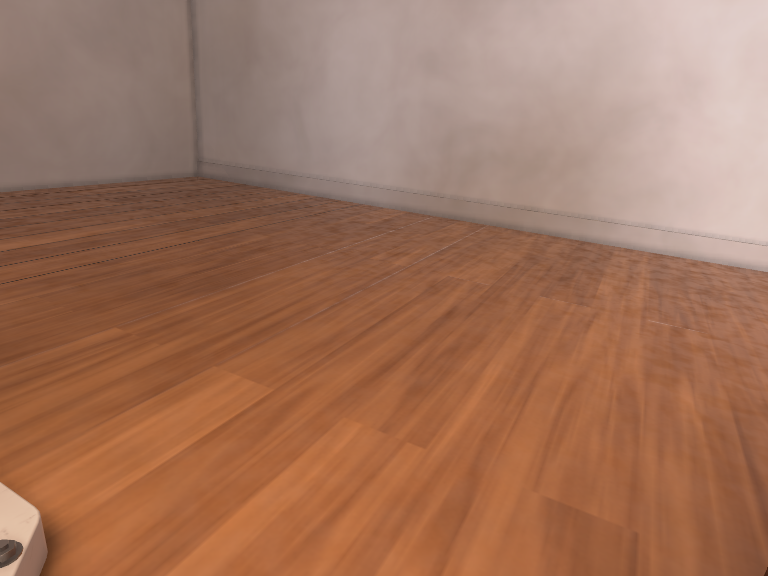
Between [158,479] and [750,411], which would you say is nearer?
[158,479]

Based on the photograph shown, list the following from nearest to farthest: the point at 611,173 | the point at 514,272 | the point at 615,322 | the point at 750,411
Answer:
the point at 750,411
the point at 615,322
the point at 514,272
the point at 611,173

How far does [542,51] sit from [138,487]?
198.2 centimetres

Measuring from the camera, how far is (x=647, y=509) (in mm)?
576

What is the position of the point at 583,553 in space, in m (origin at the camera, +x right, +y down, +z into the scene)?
(0.209, 0.279, 0.509)

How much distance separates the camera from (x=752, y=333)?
114.6cm

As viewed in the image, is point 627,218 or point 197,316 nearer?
point 197,316

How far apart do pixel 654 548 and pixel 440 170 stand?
187.8cm

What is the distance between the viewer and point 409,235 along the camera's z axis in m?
1.853

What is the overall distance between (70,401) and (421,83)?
1.909 metres

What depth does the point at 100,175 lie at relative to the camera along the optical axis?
2407 millimetres

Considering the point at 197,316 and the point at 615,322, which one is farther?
the point at 615,322

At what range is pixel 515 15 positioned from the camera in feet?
6.250

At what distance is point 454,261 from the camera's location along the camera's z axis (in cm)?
155.1

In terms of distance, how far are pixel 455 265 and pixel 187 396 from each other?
0.964 m

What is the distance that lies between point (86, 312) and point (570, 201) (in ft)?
5.715

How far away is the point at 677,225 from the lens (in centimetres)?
183.0

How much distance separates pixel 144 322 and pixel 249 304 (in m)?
0.216

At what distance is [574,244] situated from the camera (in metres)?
1.919

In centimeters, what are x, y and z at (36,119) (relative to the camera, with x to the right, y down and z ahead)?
(-150.9, -73.2, 210.7)

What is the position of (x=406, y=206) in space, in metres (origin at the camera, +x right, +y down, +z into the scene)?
(0.108, -0.391, 2.327)

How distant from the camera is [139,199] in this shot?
6.970ft

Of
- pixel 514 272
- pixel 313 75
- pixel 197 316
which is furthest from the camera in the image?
pixel 313 75
